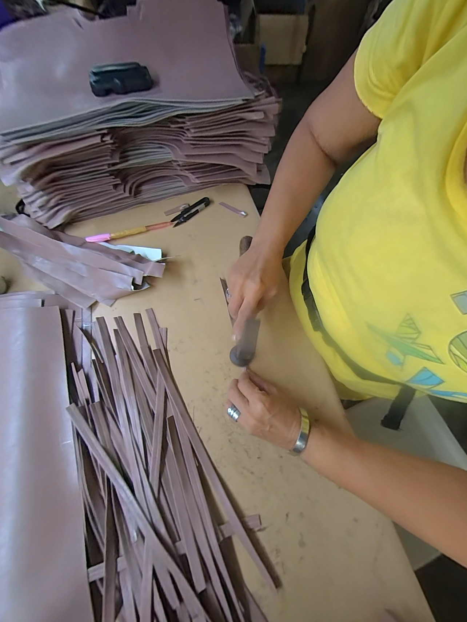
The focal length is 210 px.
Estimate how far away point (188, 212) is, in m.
0.433
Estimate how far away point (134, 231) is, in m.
0.404
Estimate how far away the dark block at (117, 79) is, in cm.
38.3
